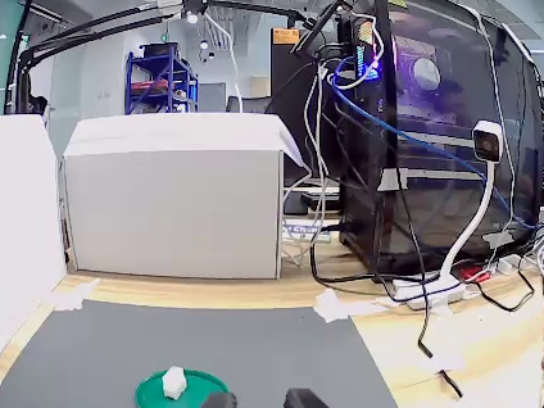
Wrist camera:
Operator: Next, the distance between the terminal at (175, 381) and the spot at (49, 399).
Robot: 14.2 cm.
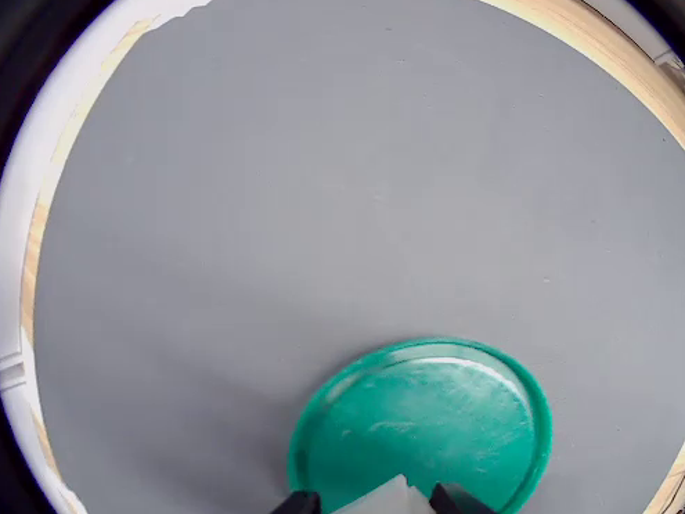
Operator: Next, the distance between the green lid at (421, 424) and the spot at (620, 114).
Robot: 15.3 cm.
